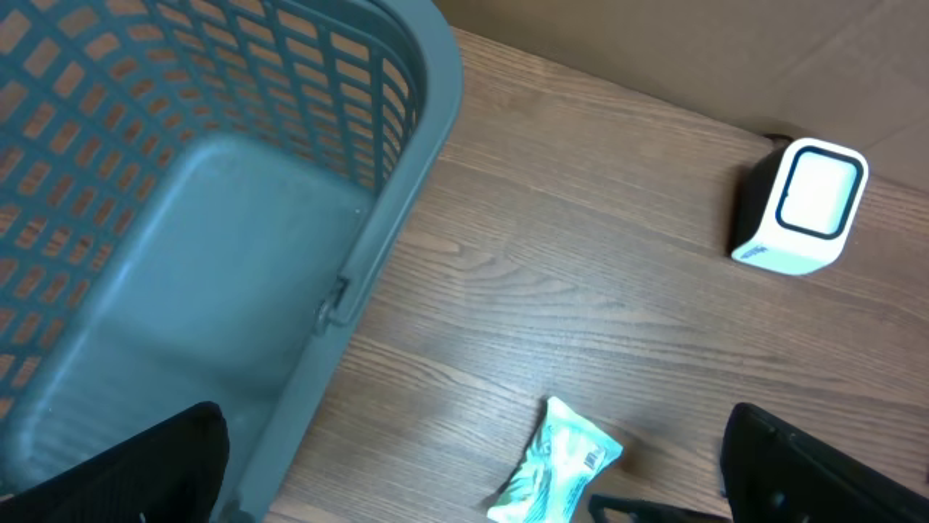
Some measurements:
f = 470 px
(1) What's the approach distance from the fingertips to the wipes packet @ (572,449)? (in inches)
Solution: Around 9.7 inches.
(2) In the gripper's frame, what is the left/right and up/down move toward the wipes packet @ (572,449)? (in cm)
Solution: Right: 9.9 centimetres, down: 27.6 centimetres.
